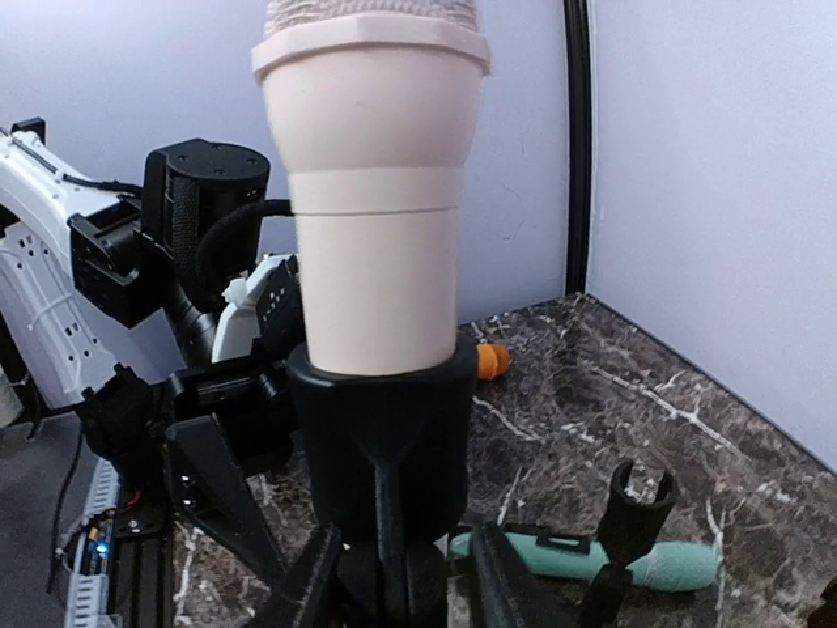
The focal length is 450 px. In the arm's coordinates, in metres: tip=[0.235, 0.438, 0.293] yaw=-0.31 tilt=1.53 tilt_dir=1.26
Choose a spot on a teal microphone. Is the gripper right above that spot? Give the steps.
Teal microphone: at (675, 565)
Where the gripper would land: (407, 542)
Offset right in the picture ≈ 0.205 m
Offset up in the picture ≈ 0.095 m, after correcting for the viewing angle (in raw pixels, the point is below the landing spot)
Picture right, in the arm's axes = (cos(yaw), sin(yaw)) = (cos(-0.31), sin(-0.31)) = (0.952, -0.305)
Picture up, in the arm's axes = (-sin(yaw), cos(yaw)) = (0.305, 0.952)
Move = offset right × picture right + offset up × picture up = 0.205 × (0.952, -0.305) + 0.095 × (0.305, 0.952) = (0.224, 0.028) m
Goal = tip + move = (0.235, 0.438) + (0.224, 0.028) = (0.459, 0.466) m
Distance to move = √(0.224² + 0.028²) = 0.226 m
Lined up (within 0.02 m)? 0.226 ≥ 0.02, so no
